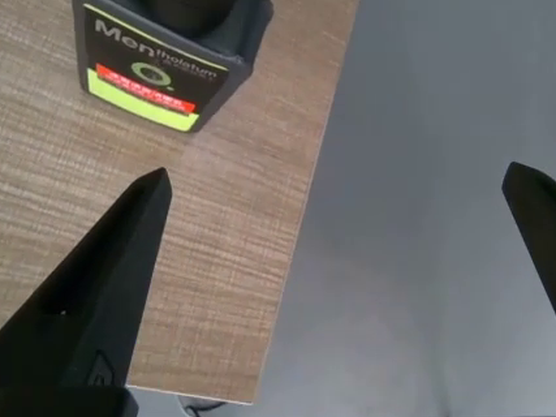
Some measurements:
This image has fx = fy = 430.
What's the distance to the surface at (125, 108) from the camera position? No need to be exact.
Looks like 0.23 m.
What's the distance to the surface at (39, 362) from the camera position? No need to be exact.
Looks like 0.07 m.
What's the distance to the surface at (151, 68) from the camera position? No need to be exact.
Looks like 0.17 m.
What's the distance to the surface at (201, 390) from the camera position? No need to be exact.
Looks like 0.23 m.
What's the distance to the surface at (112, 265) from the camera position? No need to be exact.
Looks like 0.09 m.
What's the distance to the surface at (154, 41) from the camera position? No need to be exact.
Looks like 0.15 m.
